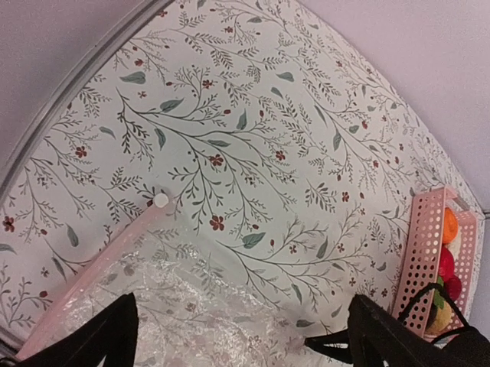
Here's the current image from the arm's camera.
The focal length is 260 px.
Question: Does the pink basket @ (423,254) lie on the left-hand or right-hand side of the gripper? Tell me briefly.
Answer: Looks like right.

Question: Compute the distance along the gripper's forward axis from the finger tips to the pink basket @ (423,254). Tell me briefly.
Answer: Roughly 22.5 centimeters.

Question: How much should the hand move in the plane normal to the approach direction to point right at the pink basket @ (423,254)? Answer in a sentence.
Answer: Move 32.3 centimeters to the right and 19.7 centimeters down.

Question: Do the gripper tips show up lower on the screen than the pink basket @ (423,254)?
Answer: Yes.

